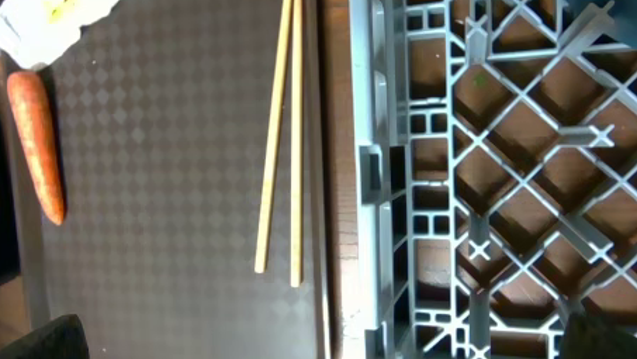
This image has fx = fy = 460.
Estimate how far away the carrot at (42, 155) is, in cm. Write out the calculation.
Physical size: about 13.8 cm
Edge pixels: (21, 70), (60, 225)
Size in pixels = sqrt((60 - 21)^2 + (225 - 70)^2) = 160 px
Distance from the camera = focal length * physical size / size in pixels = 460 * 13.8 / 160 = 39.7 cm
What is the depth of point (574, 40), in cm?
23.1
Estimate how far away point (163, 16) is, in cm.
36.6
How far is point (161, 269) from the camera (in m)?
0.39
